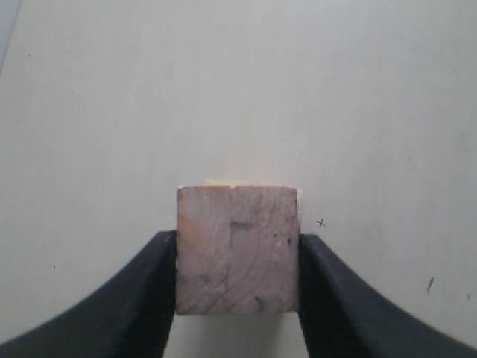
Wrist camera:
How wide do my fingers need to spread to hold the small cube at (239, 231)? Report lengths in inches.

Approx. 1.5 in

